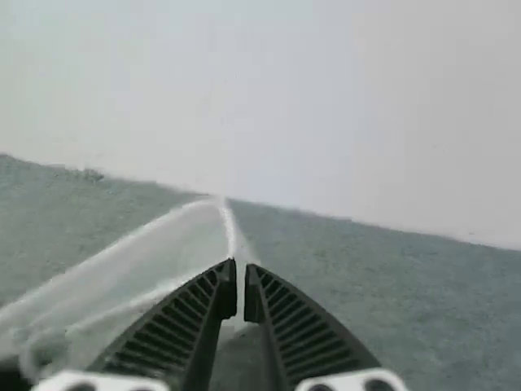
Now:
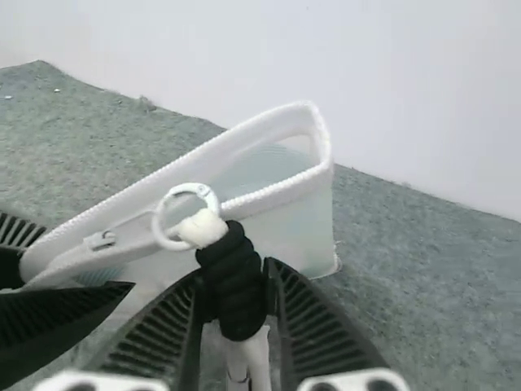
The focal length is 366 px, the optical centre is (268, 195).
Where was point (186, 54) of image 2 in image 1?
[130, 124]
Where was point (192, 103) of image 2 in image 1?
[139, 169]
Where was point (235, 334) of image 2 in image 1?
moved
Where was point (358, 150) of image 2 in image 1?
[301, 196]
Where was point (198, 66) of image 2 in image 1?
[142, 134]
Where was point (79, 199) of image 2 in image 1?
[22, 272]
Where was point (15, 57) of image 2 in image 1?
out of view
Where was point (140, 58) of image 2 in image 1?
[84, 131]
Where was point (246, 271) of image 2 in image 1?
moved
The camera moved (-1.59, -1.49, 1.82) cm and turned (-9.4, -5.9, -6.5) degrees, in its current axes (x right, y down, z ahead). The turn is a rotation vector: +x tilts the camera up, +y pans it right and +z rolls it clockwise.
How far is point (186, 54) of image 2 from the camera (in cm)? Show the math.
In image 1: (130, 124)
Lens distortion: small
With the camera's turn undone = (130, 124) rotated by (9.4, 5.9, 6.5) degrees = (178, 49)
Disparity in x = 178 − 186 = -8 px, too small to triangulate
Depth ≈ 52.9 cm
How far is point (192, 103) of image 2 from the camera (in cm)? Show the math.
In image 1: (139, 169)
Lens distortion: small
With the camera's turn undone = (139, 169) rotated by (9.4, 5.9, 6.5) degrees = (184, 97)
Disparity in x = 184 − 192 = -8 px, too small to triangulate
Depth ≈ 56.6 cm
